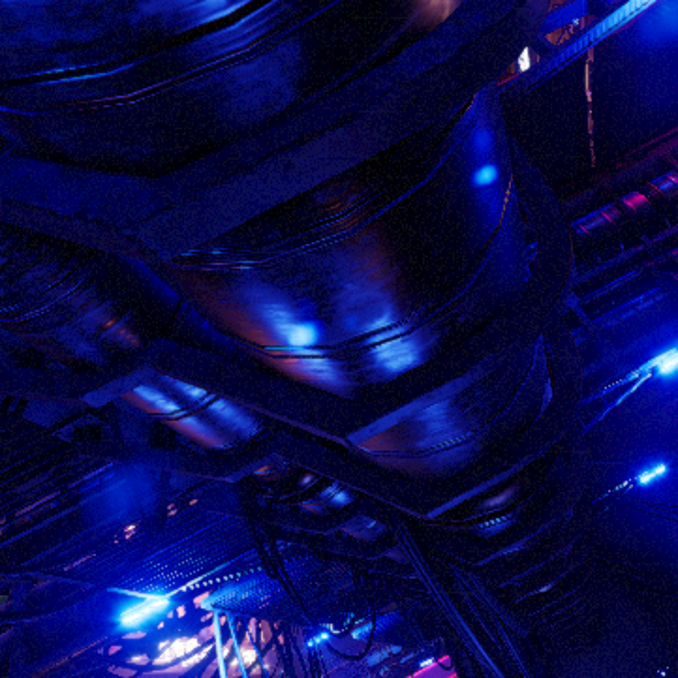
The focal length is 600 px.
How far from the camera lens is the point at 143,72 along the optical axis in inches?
53.2

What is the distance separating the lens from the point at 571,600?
10.9 meters

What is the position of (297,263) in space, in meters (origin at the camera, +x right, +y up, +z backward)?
(-0.13, 0.26, -2.02)

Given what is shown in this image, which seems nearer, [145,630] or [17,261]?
[17,261]

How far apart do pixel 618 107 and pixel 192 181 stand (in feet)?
51.5

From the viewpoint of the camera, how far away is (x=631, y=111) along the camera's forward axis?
1431 centimetres

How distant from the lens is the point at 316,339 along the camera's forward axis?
2458 mm

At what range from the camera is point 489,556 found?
5594 mm

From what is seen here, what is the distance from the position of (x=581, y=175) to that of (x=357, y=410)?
49.5ft

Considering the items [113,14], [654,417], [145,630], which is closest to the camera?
[113,14]

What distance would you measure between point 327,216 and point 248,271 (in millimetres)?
368

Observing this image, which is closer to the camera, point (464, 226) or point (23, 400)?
point (464, 226)

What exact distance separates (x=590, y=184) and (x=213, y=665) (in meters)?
28.5

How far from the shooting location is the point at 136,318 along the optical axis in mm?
3309

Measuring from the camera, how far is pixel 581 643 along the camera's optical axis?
20.5 meters

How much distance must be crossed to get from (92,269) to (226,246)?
4.33 ft

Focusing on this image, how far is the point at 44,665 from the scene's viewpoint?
15323mm

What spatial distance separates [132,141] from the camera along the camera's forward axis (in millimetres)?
1549

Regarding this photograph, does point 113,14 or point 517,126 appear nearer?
point 113,14

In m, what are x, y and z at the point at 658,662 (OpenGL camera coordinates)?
(10.41, -10.26, -20.26)

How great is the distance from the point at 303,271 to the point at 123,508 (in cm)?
613

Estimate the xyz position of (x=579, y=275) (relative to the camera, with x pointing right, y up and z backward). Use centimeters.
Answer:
(646, 174, -1542)

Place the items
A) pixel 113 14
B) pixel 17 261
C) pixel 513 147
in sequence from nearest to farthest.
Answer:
pixel 113 14
pixel 17 261
pixel 513 147
